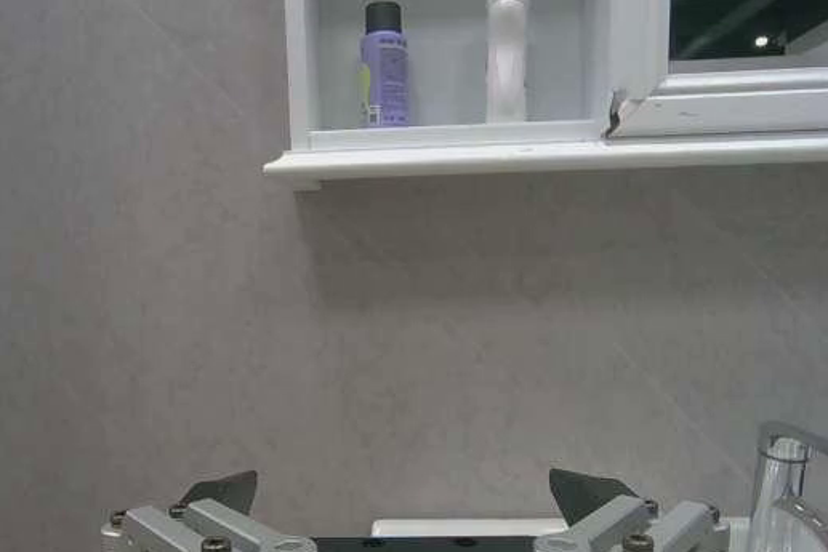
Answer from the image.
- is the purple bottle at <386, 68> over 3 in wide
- no
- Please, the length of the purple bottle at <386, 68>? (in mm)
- approx. 112 mm
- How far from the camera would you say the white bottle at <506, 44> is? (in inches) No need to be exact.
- approx. 22 in
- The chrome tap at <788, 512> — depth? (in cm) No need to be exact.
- approx. 56 cm
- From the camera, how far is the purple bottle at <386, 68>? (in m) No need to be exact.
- approx. 0.56 m
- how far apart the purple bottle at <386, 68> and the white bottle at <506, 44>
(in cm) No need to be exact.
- approx. 11 cm
